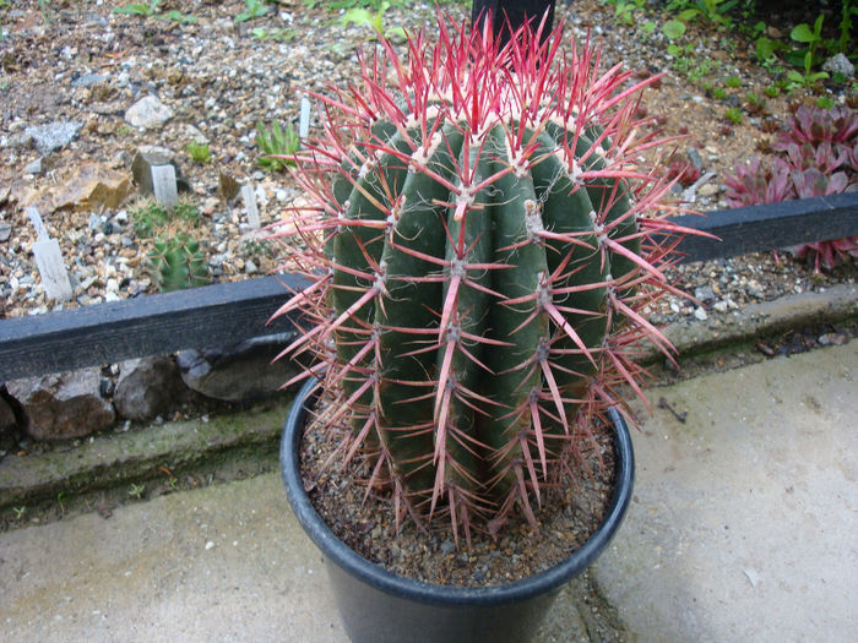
<question>how far away is the plant marker tag at (49,261) from the camera in this shot</question>
<answer>46.8 inches</answer>
<question>Which has the lower depth value, the spot at (184,97) or the rock at (238,369)?</question>
<answer>the rock at (238,369)</answer>
<question>Estimate how far from the lens the spot at (484,285) is.</question>
<answer>30.6 inches</answer>
<question>Of the spot at (373,374) and the spot at (679,430), which one is farther from the camera?</question>
<answer>the spot at (679,430)</answer>
